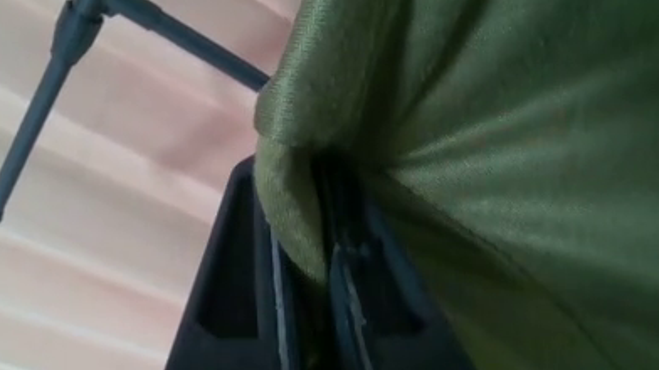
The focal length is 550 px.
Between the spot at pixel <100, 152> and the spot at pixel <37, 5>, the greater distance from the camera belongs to the spot at pixel <100, 152>.
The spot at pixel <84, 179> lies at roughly 731 mm from the camera.
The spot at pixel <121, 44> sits 639 mm from the camera.
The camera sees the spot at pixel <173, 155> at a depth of 743 mm.
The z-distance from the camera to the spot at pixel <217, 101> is 705 mm.
